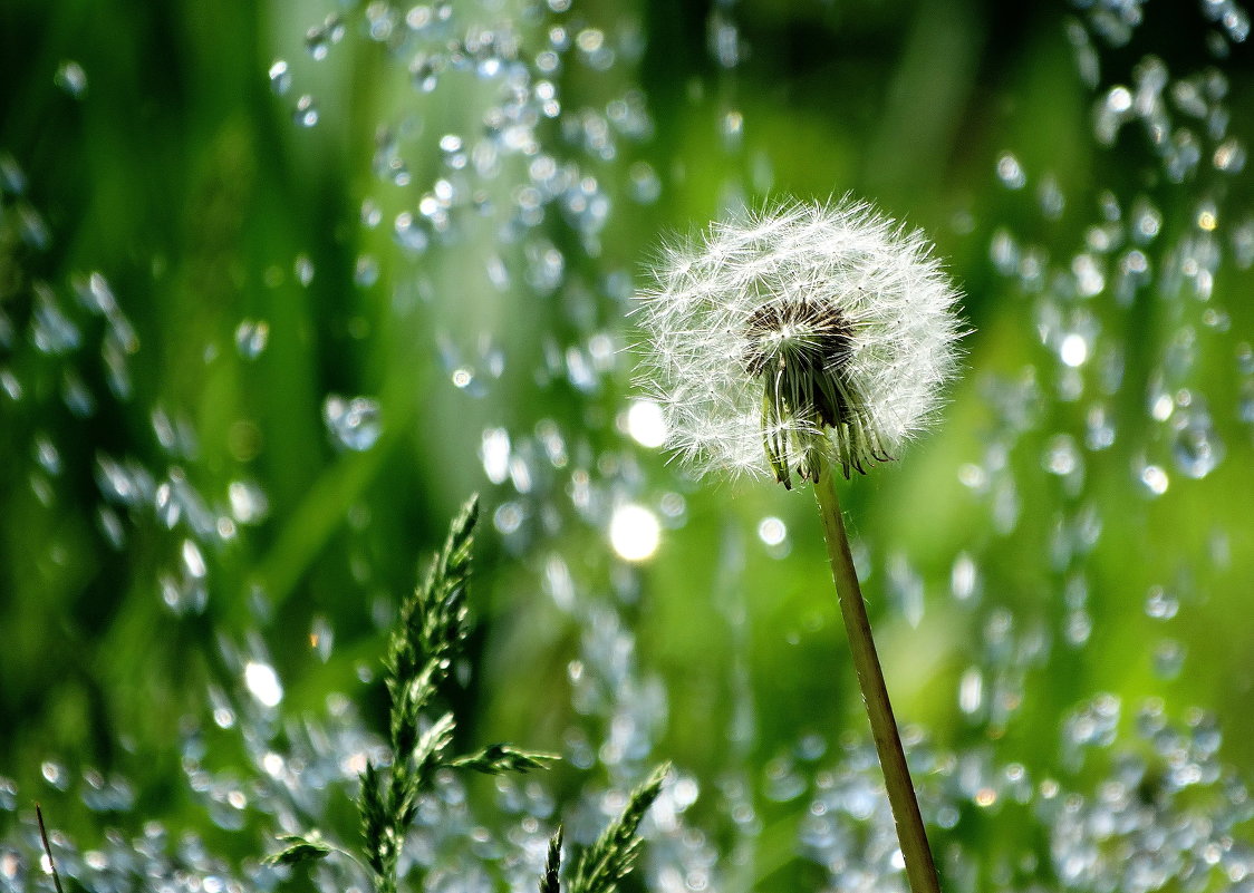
Q1. What distance is there between the point at [905, 287] and the seed head center @ [801, 357]? A rough figure will do. Reply in plain English.
A1. Straight line: 2 inches.

Q2. What distance is there between the point at [427, 670] and the point at [806, 242]? A rough figure will do. Reply in plain English.
A2. Straight line: 4 inches.

Q3. How far off is the seed head center @ [801, 357] from whoever took this picture? A rough figure will do. Reply in plain English.
A3. Roughly 9 inches from the viewpoint.

